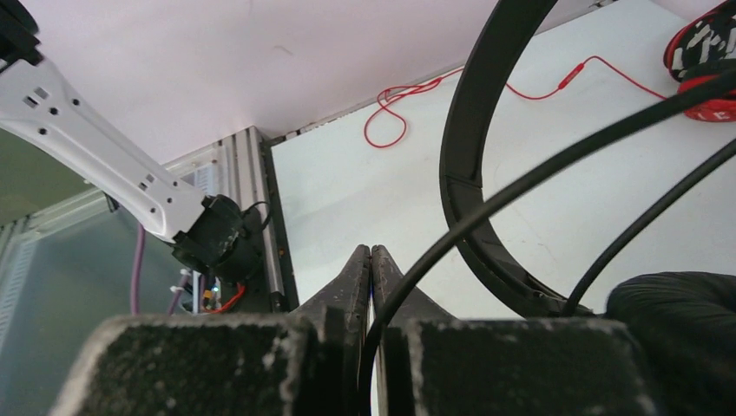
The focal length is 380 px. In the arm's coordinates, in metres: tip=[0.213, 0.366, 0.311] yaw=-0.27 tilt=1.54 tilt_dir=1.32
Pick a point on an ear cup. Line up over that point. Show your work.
Ear cup: at (658, 311)
Where the gripper would land: (450, 397)
Error right in the image ~ 0.077 m
Error up in the image ~ -0.044 m, ignoring height (the point only appears above the landing spot because of the viewpoint)
Image right, in the arm's axes = (cos(yaw), sin(yaw)) = (cos(-0.27), sin(-0.27)) = (0.964, -0.267)
Image up, in the arm's axes = (-sin(yaw), cos(yaw)) = (0.267, 0.964)
Move = error right * image right + error up * image up = 0.077 * (0.964, -0.267) + (-0.044) * (0.267, 0.964) = (0.062, -0.063) m
Target = tip + move = (0.213, 0.366) + (0.062, -0.063) = (0.275, 0.303) m
Length of the move = sqrt(0.062**2 + (-0.063)**2) = 0.088 m
Lined up to begin with (within 0.02 m)? 0.088 >= 0.02, so no
